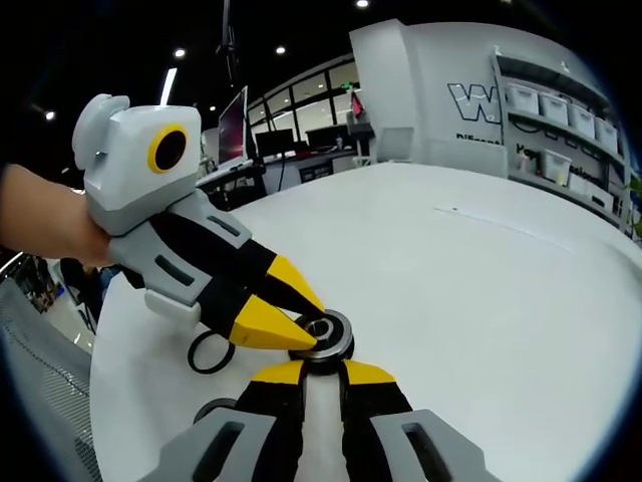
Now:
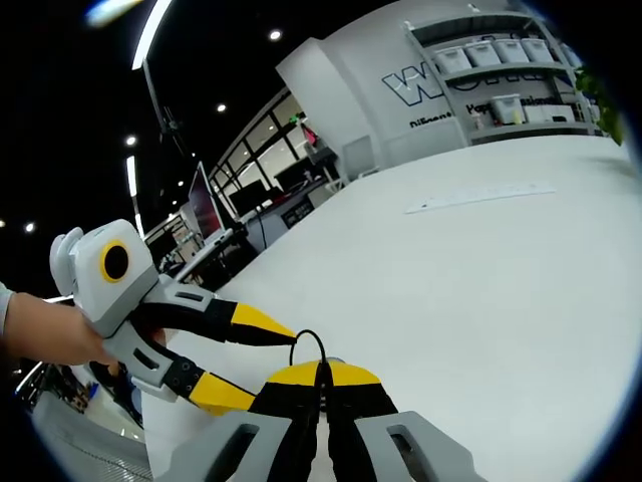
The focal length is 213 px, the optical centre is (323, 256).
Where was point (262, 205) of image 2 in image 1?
[284, 153]
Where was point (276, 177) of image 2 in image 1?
[307, 132]
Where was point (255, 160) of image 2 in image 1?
[293, 110]
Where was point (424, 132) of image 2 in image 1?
[468, 147]
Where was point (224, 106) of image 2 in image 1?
[283, 50]
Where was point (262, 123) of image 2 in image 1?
[314, 78]
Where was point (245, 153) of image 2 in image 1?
[286, 100]
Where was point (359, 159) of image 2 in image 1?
[395, 146]
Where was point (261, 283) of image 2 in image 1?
[266, 221]
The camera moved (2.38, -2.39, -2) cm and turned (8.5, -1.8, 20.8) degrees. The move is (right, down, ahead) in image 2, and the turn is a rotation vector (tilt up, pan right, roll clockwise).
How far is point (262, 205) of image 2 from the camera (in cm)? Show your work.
In image 1: (284, 153)
Lens distortion: too large to triangulate
Depth ≈ 260.8 cm
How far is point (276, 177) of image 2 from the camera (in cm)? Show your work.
In image 1: (307, 132)
Lens distortion: too large to triangulate
Depth ≈ 336.4 cm
